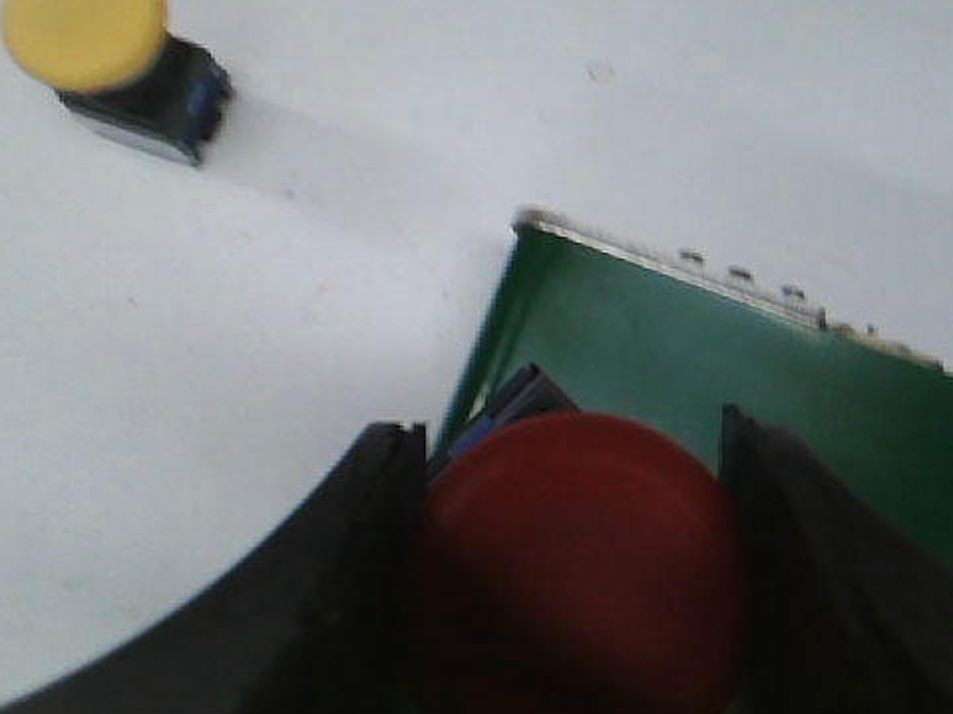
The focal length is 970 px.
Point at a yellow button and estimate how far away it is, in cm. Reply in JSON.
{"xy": [106, 42], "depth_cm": 23.4}
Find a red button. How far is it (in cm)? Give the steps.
Position in the image: (579, 597)
Edges: (418, 521), (733, 692)
Span in the image = √((733 − 418)² + (692 − 521)²) = 358 px
Real span ≈ 3.8 cm
Depth = focal length × real span ÷ span in the image = 970 × 3.8 ÷ 358 = 10.3 cm
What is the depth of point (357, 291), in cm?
30.1
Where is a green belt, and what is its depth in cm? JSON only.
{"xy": [864, 472], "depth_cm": 24.0}
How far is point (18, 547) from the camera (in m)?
0.28
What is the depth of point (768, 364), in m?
0.24
